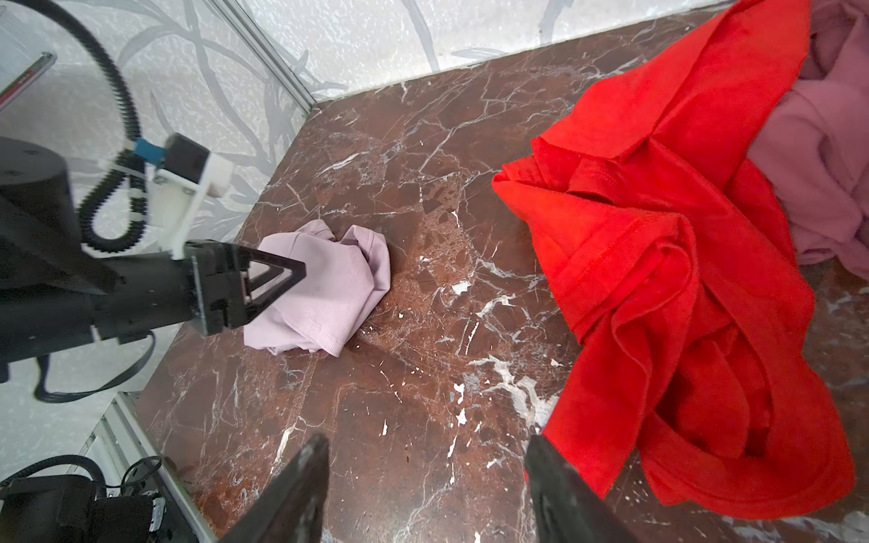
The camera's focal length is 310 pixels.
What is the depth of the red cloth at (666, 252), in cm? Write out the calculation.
Physical size: about 28.4 cm
Edges: (648, 63), (690, 499)
Size in the image = sqrt((690 - 648)^2 + (499 - 63)^2) = 438 px
Distance = focal length * physical size / size in the image = 310 * 28.4 / 438 = 20.1 cm
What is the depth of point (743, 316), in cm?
18.5
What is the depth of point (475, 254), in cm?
34.9
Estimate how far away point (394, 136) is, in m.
0.528
